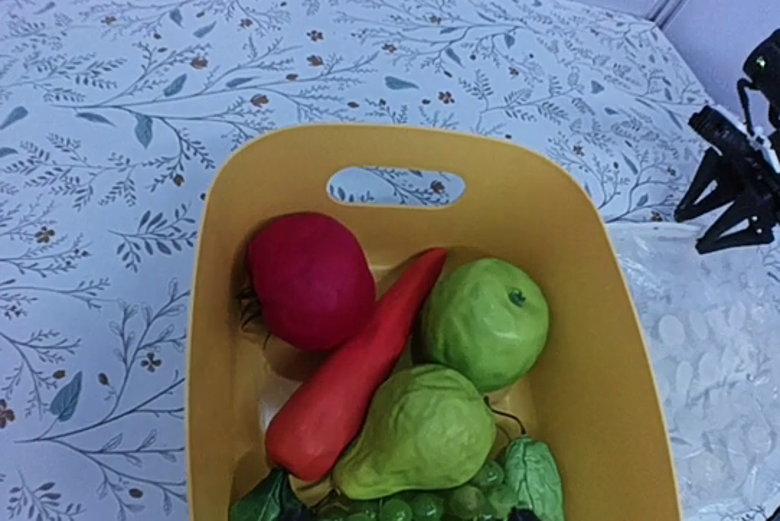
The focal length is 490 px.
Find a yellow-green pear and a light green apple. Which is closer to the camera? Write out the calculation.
Yellow-green pear: at (417, 433), depth ≈ 22.7 cm
Light green apple: at (486, 322), depth ≈ 26.2 cm
Compare the depths: 22.7 < 26.2
Closer: yellow-green pear
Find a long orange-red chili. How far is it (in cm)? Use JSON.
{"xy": [355, 374], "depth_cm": 26.1}
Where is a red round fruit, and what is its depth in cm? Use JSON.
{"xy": [312, 279], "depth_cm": 23.8}
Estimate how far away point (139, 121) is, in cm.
33.7
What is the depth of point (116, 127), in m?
0.330
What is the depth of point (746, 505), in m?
0.341
